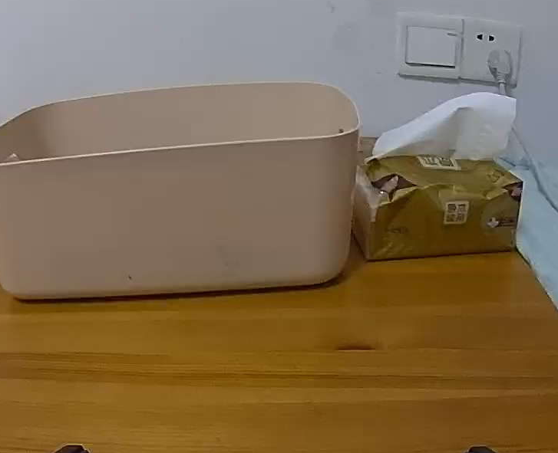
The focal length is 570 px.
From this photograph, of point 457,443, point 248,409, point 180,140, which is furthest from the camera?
point 180,140

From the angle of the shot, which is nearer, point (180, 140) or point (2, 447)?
point (2, 447)

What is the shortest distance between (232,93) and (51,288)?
0.252 meters

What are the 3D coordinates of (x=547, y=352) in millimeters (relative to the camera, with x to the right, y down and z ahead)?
(178, 78, 342)

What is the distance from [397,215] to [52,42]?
1.820ft

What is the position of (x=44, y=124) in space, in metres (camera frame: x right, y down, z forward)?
(-0.227, -0.105, 0.522)

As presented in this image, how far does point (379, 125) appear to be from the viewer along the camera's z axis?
0.784m

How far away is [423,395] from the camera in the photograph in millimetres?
312

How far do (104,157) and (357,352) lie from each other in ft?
0.659

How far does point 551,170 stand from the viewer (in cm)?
58.8

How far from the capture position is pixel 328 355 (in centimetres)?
34.8

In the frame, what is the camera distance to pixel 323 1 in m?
0.712

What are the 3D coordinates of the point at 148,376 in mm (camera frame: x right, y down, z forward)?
(-80, 90, 334)

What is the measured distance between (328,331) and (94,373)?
154mm

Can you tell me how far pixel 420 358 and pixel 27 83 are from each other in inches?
26.37

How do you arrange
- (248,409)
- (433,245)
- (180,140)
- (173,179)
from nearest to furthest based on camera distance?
(248,409), (173,179), (433,245), (180,140)

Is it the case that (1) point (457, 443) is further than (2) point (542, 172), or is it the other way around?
(2) point (542, 172)

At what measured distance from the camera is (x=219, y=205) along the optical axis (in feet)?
1.218

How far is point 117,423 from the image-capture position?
296mm

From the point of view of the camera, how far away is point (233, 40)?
73.3 centimetres

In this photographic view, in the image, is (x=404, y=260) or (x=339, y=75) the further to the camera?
(x=339, y=75)

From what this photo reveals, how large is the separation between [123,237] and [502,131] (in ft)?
1.032

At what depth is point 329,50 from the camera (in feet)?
2.425
